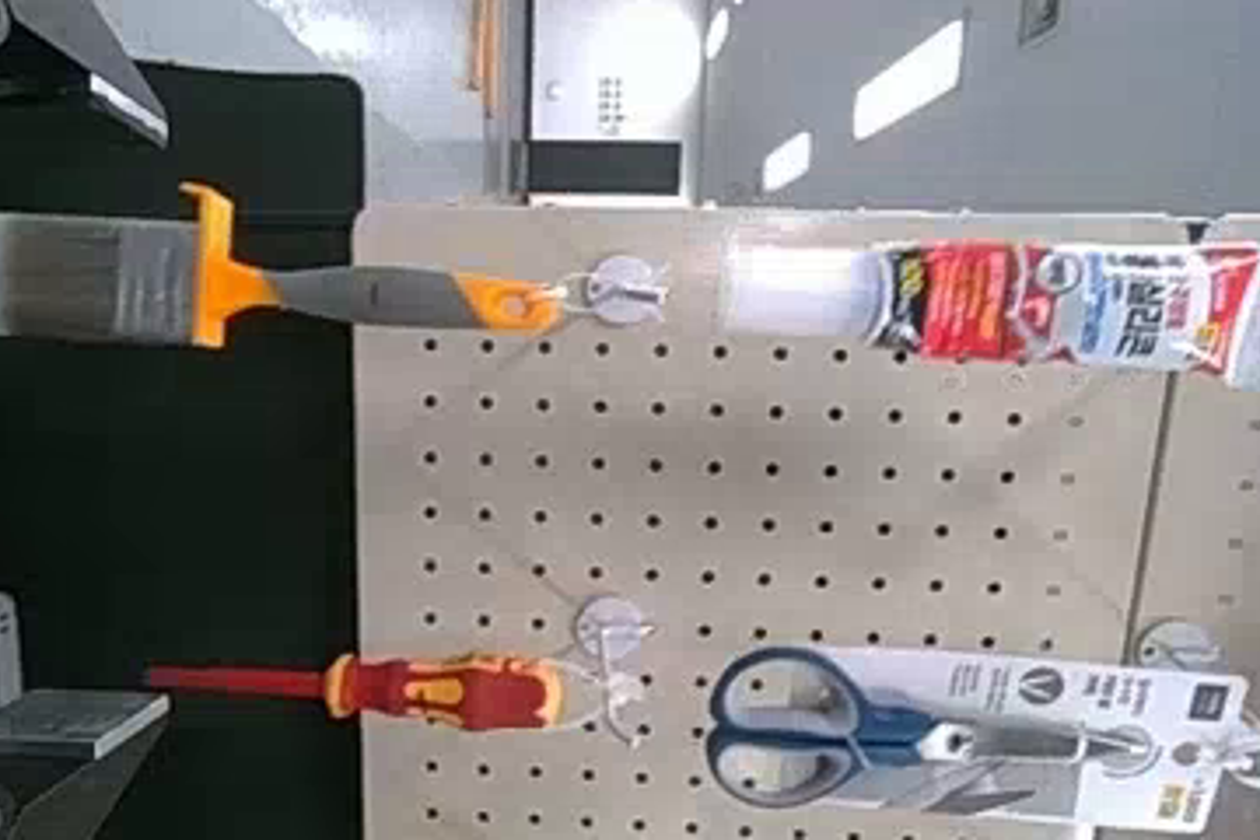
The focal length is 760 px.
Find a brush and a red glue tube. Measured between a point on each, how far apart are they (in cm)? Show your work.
Brush: at (89, 278), depth: about 30.4 cm
Red glue tube: at (1142, 306), depth: about 26.4 cm
Gap across the image: about 39.3 cm
Depth gap = 30.4 - 26.4 = 4.0 cm
Distance = sqrt(gap across the image^2 + depth gap^2) = sqrt(39.3^2 + 4.0^2) = 39.5 cm
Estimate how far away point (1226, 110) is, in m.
1.844
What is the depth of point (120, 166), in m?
0.433
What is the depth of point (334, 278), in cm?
29.7
